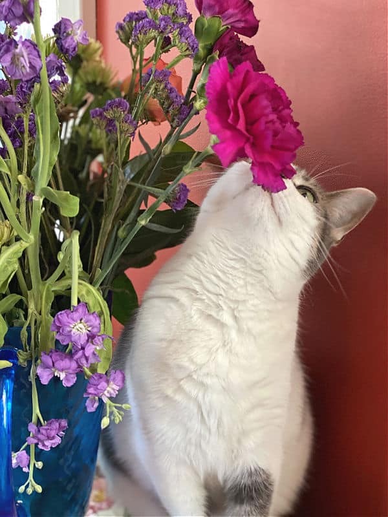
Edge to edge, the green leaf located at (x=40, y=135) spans 1.3 centimeters.
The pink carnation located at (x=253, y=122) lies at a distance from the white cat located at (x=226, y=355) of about 17.5 centimeters.
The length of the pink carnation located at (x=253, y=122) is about 7.7 centimeters.
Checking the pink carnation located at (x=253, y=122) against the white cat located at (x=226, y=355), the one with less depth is the pink carnation.
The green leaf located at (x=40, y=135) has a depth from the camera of 44.8 centimeters.
